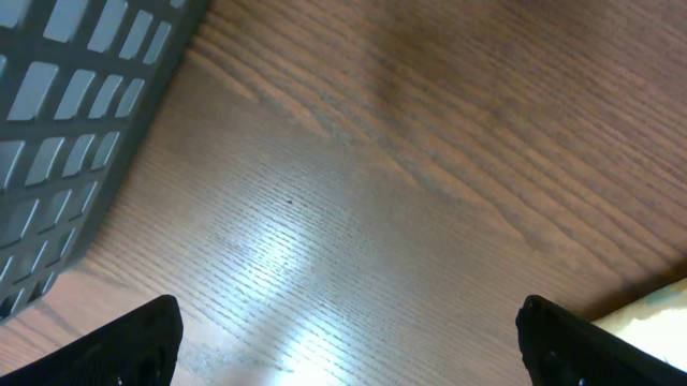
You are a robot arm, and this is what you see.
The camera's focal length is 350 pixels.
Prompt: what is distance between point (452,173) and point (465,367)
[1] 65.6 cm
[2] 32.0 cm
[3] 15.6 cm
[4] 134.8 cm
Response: 3

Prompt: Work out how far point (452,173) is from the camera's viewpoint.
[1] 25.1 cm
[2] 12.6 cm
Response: 1

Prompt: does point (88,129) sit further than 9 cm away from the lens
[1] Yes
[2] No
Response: 1

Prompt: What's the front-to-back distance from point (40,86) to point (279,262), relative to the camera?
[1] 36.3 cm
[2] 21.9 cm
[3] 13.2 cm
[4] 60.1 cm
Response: 3

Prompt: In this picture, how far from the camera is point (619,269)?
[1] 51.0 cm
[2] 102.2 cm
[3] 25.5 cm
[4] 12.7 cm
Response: 3

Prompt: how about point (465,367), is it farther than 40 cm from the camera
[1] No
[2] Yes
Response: 1

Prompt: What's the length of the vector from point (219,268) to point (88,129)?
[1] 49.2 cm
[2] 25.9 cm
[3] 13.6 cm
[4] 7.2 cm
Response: 3

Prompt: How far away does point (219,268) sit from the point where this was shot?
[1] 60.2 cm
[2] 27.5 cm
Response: 2

